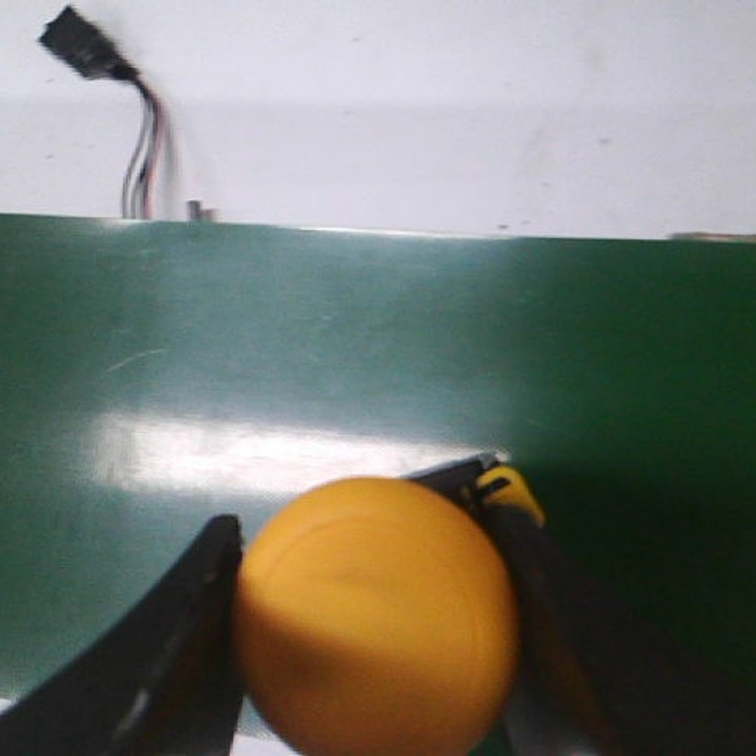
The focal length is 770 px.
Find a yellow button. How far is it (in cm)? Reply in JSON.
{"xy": [374, 610], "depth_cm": 9.0}
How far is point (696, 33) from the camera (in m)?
0.296
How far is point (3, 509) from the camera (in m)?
0.240
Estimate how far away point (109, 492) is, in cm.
23.5
